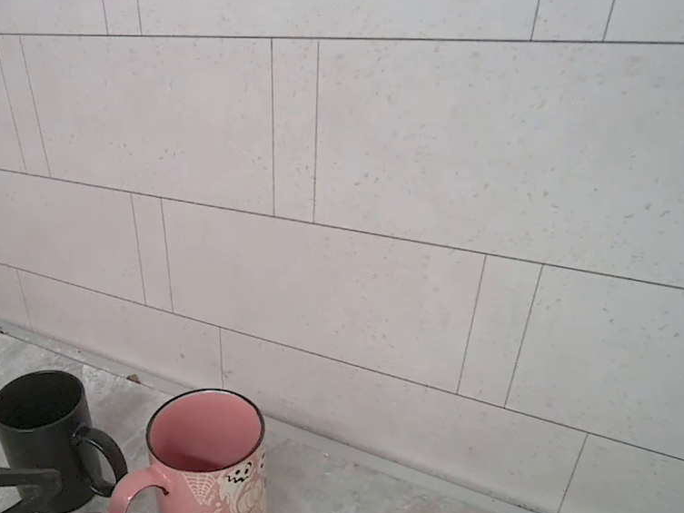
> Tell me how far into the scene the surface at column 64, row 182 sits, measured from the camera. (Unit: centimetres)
62.1
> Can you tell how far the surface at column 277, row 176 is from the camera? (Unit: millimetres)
526
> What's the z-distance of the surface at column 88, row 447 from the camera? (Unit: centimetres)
47.8
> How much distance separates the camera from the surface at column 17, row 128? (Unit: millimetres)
621
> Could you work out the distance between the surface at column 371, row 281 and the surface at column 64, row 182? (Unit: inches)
13.4
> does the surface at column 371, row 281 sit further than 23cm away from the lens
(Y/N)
Y
